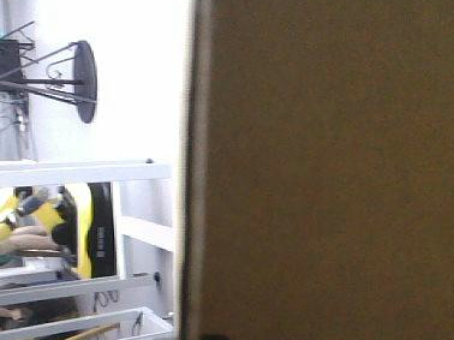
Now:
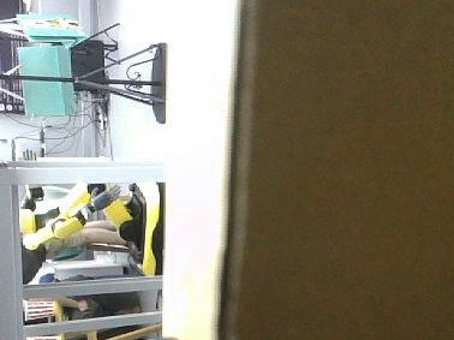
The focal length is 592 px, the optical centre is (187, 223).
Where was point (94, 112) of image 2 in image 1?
[13, 113]
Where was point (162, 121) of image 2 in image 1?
[88, 121]
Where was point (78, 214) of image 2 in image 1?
[6, 220]
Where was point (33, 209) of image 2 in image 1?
out of view
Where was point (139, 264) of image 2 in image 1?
[74, 268]
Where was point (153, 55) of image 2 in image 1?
[73, 53]
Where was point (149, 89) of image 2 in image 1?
[71, 88]
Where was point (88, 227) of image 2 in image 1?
[16, 234]
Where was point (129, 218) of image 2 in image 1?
[60, 221]
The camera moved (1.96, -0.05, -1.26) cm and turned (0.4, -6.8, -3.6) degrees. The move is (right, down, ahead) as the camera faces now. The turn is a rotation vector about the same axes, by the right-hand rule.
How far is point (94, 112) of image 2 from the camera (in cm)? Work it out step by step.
Same point in image 1: (13, 113)
Lens distortion: small
Without the rotation = (13, 113) rotated by (-0.4, 6.8, 3.6) degrees = (94, 112)
Shift in x = 94 - 94 = 0 px, too small to triangulate
Depth by eye ≈ 477.0 cm
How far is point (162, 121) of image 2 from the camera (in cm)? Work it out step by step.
Same point in image 1: (88, 121)
Lens distortion: small
Without the rotation = (88, 121) rotated by (-0.4, 6.8, 3.6) degrees = (166, 123)
Shift in x = 166 - 162 = 4 px, too small to triangulate
Depth by eye ≈ 330.3 cm
